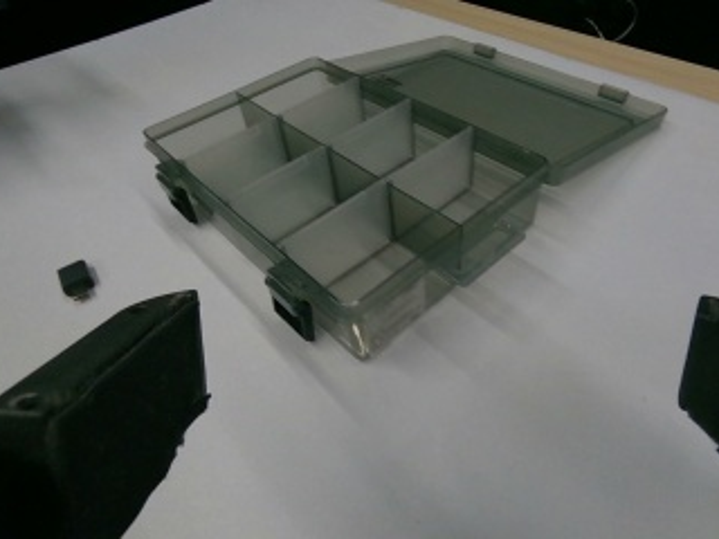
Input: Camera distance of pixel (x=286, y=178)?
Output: 259mm
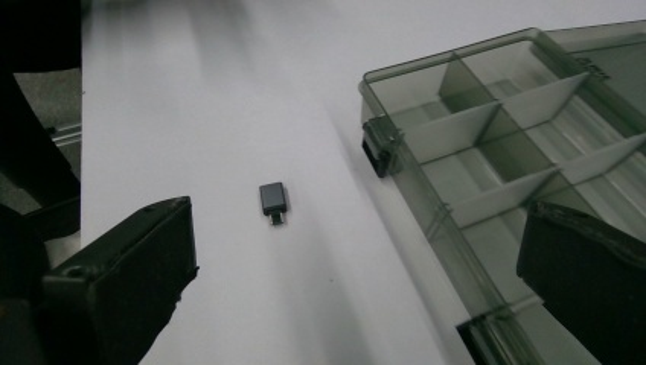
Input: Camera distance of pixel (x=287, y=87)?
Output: 260mm
